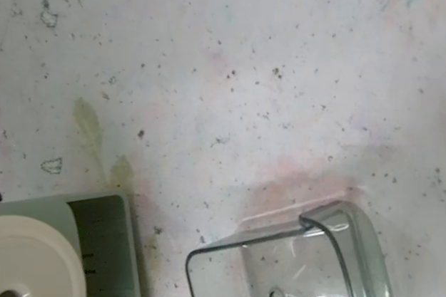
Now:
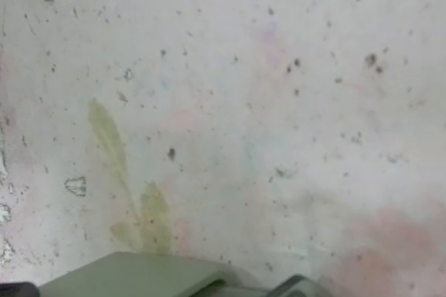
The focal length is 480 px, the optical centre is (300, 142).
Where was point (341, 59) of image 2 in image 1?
[259, 70]
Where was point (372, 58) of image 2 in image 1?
[276, 70]
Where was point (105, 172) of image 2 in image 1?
[82, 152]
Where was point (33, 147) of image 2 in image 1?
[14, 138]
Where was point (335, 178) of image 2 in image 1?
[252, 140]
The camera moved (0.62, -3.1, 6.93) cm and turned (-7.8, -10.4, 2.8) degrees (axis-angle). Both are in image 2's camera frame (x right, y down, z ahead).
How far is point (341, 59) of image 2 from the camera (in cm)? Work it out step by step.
Match in image 1: (259, 70)
Lens distortion: small, but non-square pixels can throw off triangulation
Depth by eye ~ 9.5 cm
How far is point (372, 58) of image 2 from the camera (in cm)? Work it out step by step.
Match in image 1: (276, 70)
Lens distortion: small, but non-square pixels can throw off triangulation
Depth by eye ~ 9.1 cm
